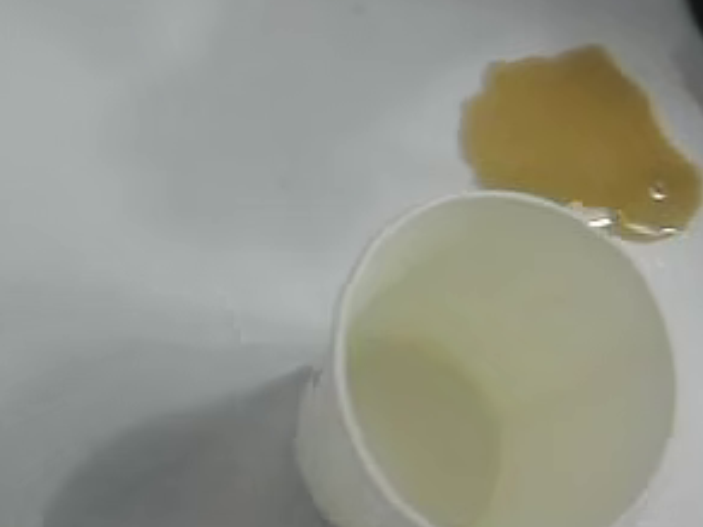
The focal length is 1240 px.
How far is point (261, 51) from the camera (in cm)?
32.4
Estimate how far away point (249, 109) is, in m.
0.317
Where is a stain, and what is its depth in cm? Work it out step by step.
Position in the image: (559, 126)
Endpoints: (479, 93), (698, 173)
Span in the image = √((698 - 479)² + (173 - 93)²) = 233 px
True span ≈ 6.8 cm
Distance = focal length × true span / span in the image = 1240 × 6.8 / 233 = 36.2 cm
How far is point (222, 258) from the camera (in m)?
0.299
